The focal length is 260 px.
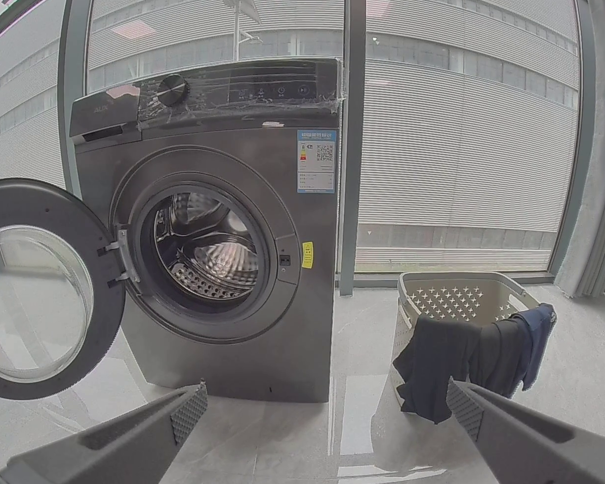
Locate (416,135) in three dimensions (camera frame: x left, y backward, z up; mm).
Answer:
(-541, -1128, 526)

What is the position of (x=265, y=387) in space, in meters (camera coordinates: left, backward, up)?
(0.108, -0.647, -0.403)

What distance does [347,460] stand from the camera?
497 mm

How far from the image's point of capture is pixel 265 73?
392 millimetres

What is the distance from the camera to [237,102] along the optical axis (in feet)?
1.329

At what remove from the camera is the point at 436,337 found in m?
0.466

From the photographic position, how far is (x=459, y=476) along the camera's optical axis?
403 mm

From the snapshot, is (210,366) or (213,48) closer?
(210,366)

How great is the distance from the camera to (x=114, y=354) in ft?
2.720

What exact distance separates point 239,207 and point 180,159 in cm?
14.7

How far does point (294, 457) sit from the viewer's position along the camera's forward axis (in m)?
0.513

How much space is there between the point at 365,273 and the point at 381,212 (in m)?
0.350

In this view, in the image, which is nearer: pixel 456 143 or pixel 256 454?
pixel 256 454

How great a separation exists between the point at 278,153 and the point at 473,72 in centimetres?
125.9

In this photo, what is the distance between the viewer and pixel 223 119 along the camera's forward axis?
1.374ft

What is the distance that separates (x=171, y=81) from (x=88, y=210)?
30.7 centimetres

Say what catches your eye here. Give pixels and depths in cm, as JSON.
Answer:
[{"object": "clothes", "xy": [465, 354], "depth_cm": 45.0}]
